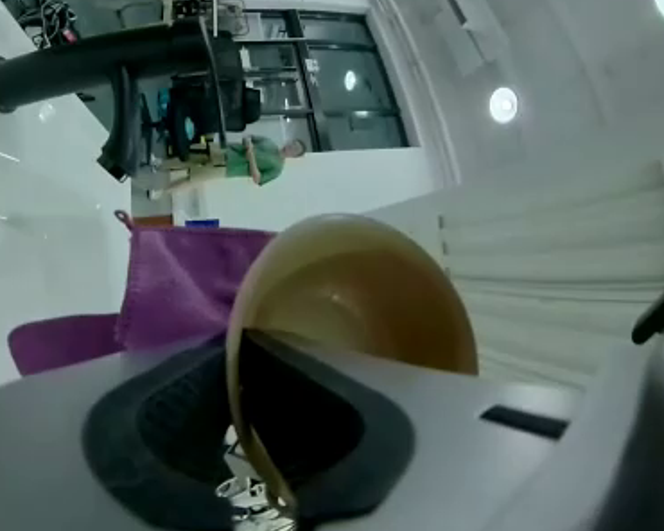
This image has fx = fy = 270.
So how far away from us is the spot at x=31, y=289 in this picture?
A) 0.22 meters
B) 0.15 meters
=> B)
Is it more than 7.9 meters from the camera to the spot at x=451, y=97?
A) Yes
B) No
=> B)
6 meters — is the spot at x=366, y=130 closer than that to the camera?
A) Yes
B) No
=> A)
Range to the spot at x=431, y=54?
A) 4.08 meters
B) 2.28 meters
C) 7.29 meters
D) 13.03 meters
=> A)
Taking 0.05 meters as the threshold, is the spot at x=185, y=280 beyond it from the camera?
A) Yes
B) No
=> A)
